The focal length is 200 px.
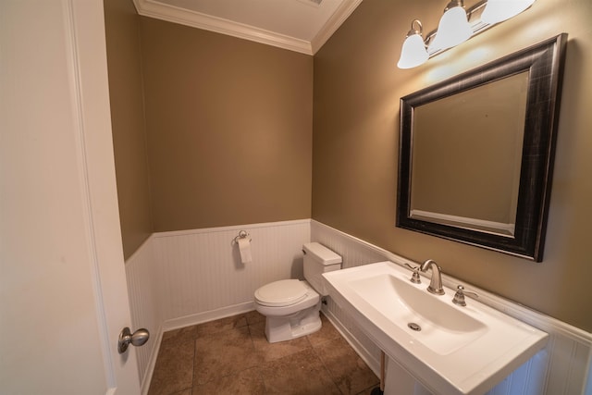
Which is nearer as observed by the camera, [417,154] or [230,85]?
[417,154]

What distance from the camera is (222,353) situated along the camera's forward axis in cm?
159

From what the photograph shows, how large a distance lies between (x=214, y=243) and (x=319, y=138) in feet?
4.79

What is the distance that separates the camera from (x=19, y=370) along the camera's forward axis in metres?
0.31

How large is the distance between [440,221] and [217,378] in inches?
67.8

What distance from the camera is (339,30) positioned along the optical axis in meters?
1.68

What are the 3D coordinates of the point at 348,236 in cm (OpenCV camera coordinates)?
(43, 32, 167)

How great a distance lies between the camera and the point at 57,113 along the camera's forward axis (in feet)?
1.31

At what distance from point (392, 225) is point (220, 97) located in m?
1.76

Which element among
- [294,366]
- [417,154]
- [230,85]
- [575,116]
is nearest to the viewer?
[575,116]

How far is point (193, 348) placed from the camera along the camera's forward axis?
1648 millimetres

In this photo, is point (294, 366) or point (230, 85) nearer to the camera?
point (294, 366)

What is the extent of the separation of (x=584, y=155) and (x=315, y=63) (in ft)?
6.66

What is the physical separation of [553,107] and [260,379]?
200cm

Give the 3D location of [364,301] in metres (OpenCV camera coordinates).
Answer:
(0.29, 0.44, 0.87)

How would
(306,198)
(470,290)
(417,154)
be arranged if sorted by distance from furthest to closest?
1. (306,198)
2. (417,154)
3. (470,290)

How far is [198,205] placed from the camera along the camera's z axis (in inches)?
73.5

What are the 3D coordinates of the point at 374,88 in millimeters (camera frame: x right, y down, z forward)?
(529, -738, 1378)

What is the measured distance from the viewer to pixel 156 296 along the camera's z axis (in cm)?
175

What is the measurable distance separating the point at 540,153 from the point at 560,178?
0.10 meters

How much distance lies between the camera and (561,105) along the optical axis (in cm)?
66

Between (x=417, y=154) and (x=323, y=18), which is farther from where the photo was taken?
(x=323, y=18)

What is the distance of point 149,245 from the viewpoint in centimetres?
163
